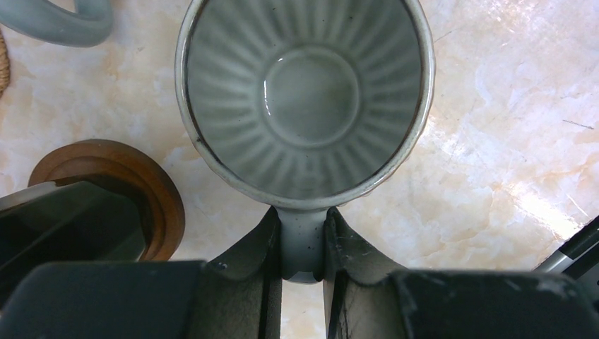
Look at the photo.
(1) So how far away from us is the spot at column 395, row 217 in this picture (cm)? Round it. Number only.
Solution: 21
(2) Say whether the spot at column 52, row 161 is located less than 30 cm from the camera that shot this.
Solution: yes
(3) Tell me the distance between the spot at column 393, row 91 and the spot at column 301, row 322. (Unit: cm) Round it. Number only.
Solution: 21
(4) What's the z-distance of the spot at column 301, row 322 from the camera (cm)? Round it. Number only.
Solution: 25
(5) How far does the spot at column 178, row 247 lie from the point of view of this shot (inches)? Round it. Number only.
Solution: 9
